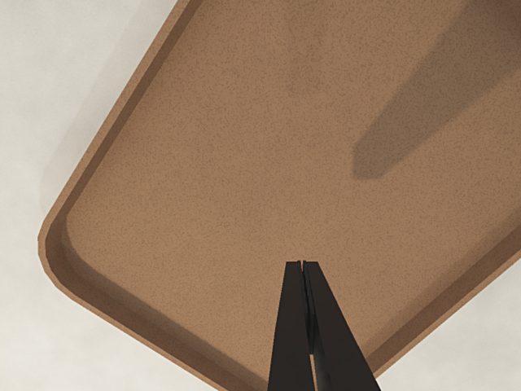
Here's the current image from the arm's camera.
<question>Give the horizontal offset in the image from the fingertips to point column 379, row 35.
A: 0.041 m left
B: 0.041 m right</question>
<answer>B: 0.041 m right</answer>
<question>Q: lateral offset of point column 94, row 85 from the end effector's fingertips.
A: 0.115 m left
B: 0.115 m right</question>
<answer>A: 0.115 m left</answer>
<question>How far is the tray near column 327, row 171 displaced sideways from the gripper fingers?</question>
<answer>0.018 m right</answer>
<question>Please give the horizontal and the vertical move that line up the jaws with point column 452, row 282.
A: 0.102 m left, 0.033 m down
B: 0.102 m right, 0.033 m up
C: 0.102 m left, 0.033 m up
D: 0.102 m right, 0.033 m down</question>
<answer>D: 0.102 m right, 0.033 m down</answer>
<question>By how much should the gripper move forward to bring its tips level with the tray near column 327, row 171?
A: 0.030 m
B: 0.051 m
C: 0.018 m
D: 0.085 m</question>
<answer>B: 0.051 m</answer>
